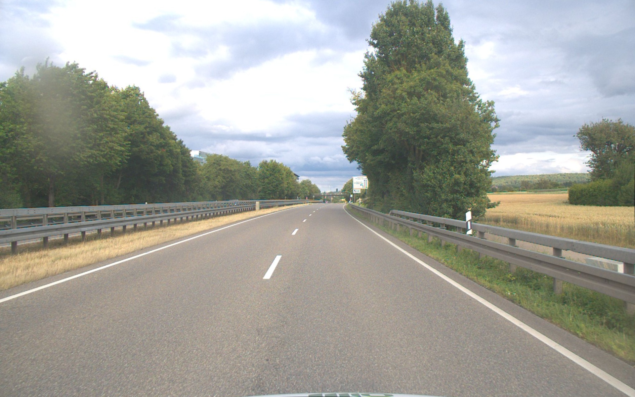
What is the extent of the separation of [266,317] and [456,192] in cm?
1957

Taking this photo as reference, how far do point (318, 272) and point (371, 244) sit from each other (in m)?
6.52

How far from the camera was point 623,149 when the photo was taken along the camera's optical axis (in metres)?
66.5

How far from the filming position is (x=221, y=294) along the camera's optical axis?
8473mm

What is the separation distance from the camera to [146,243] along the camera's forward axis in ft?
53.3

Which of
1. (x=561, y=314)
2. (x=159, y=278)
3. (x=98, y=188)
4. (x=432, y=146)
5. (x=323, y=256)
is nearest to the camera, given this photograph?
(x=561, y=314)

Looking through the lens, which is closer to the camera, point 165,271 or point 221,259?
point 165,271

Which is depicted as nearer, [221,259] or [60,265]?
[60,265]

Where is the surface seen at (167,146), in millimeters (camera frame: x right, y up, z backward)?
(-16500, 4914, -56656)

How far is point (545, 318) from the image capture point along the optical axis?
690 cm

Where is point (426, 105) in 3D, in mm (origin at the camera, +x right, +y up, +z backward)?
(4958, 4097, -25592)

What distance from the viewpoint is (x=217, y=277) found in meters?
10.2

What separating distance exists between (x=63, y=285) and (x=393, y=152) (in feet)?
97.0

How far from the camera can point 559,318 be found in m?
6.83

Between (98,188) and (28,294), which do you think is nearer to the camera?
(28,294)

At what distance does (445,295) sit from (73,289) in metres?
5.92

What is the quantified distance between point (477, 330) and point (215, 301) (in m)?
3.75

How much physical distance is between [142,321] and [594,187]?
66397 millimetres

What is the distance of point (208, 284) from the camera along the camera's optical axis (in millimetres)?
9353

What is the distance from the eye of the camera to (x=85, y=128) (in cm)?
4153

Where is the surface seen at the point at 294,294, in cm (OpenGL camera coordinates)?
(-45, -151, -851)

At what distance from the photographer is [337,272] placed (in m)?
10.9

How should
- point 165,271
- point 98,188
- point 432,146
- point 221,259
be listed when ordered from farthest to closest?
1. point 98,188
2. point 432,146
3. point 221,259
4. point 165,271
